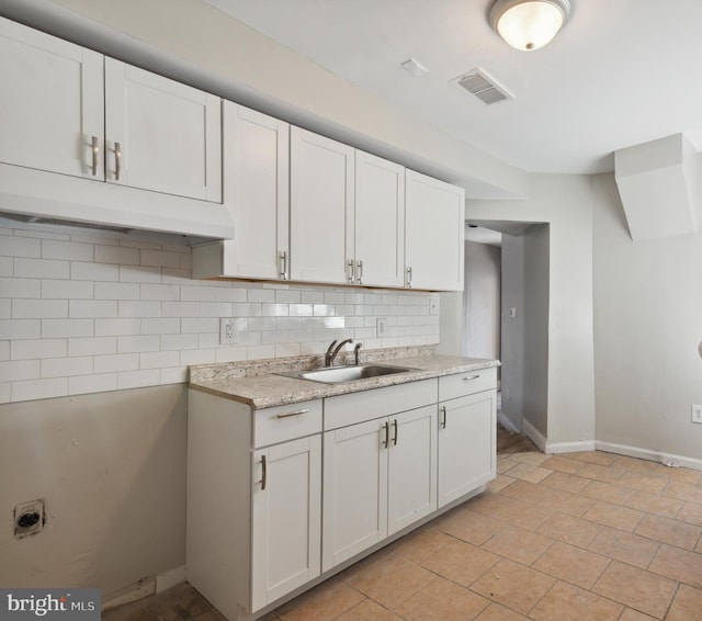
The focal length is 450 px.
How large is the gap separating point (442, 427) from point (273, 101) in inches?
79.8

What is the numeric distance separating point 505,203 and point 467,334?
303cm

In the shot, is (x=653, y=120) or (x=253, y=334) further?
(x=653, y=120)

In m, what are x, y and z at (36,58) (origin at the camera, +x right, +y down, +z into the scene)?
(-1.06, -0.85, 1.51)

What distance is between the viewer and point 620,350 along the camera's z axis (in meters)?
3.97

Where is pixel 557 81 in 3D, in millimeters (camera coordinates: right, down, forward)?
(1139, -1260, 2459)

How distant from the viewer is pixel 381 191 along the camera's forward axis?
2766 millimetres

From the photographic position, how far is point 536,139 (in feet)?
10.8

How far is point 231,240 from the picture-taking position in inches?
79.7

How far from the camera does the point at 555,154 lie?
358 centimetres

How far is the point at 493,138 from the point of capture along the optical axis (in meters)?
3.24

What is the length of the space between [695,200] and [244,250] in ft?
11.8

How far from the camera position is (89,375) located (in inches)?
75.0

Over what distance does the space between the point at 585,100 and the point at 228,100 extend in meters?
2.09

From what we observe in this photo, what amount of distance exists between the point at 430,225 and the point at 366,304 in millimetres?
709

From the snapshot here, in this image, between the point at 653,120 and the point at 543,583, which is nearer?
the point at 543,583

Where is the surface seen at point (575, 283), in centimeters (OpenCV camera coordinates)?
(206, -25, 410)

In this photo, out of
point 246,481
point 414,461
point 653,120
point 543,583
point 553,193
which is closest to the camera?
point 246,481

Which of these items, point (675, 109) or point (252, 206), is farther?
point (675, 109)

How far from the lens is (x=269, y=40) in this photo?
81.5 inches

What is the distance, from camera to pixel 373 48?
2.15 metres

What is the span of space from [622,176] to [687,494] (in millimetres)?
2398

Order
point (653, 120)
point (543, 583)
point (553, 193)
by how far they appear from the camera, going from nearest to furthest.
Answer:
point (543, 583) < point (653, 120) < point (553, 193)
